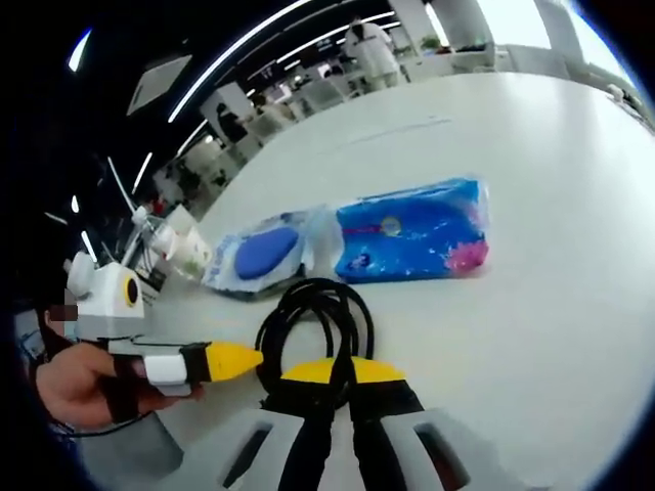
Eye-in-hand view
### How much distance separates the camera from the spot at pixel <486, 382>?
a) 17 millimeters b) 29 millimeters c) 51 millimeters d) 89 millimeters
d

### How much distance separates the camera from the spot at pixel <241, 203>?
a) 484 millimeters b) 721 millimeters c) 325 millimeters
a

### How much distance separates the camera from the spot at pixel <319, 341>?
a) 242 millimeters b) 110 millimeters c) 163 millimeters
c

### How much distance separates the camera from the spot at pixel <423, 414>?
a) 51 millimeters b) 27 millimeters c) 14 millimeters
a

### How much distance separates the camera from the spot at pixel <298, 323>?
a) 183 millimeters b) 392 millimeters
a

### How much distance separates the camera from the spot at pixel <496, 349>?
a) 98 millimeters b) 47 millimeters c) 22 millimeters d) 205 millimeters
a

